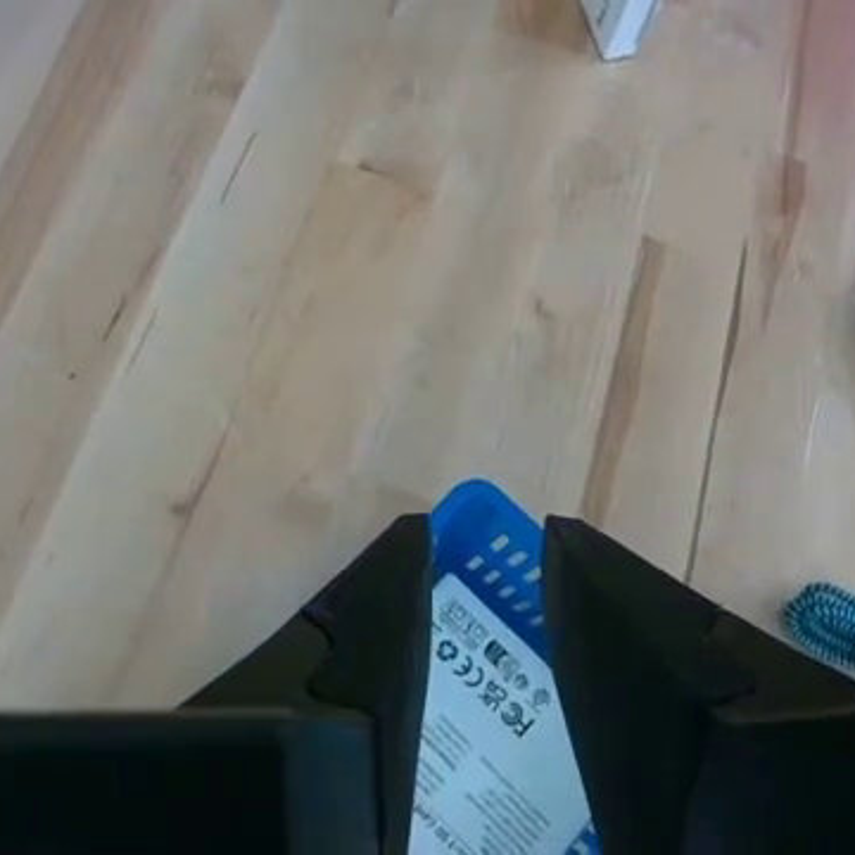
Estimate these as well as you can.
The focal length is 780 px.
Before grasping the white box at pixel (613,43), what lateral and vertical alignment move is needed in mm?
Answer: Right 70 mm, up 91 mm
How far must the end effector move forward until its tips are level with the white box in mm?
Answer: 281 mm
